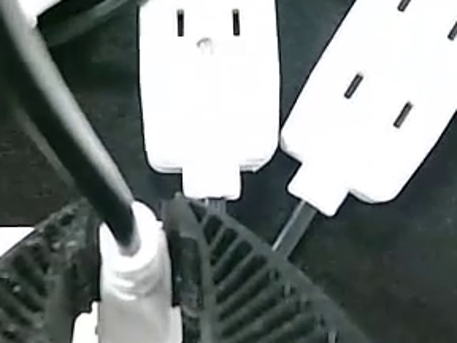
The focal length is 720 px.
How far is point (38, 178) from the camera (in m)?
0.165
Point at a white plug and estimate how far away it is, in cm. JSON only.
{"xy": [129, 310], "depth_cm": 12.3}
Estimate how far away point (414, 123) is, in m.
0.149
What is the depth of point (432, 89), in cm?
14.9
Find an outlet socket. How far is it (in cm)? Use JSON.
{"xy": [208, 69], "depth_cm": 15.1}
